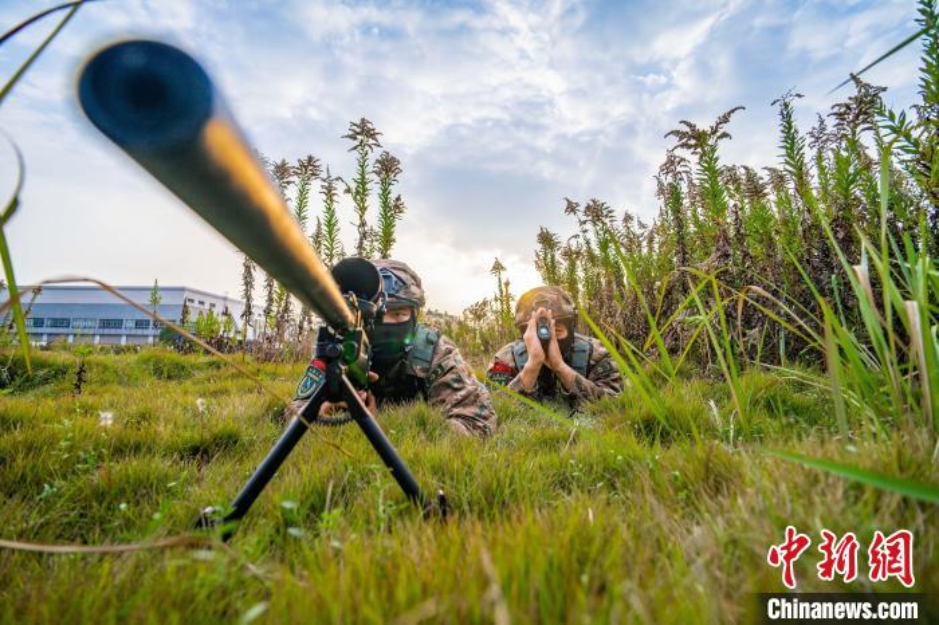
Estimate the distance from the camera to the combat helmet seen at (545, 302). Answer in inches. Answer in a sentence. As far as I can tell, the combat helmet seen at (545, 302) is 74.6 in from the camera.
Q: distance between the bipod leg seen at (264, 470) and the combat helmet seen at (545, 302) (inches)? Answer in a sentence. The distance of the bipod leg seen at (264, 470) from the combat helmet seen at (545, 302) is about 58.0 in.
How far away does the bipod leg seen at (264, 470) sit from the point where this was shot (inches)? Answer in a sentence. From where the picture was taken, the bipod leg seen at (264, 470) is about 21.3 in away.
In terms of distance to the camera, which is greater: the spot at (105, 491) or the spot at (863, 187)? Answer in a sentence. Measured from the camera, the farther of the spot at (105, 491) and the spot at (863, 187) is the spot at (863, 187).
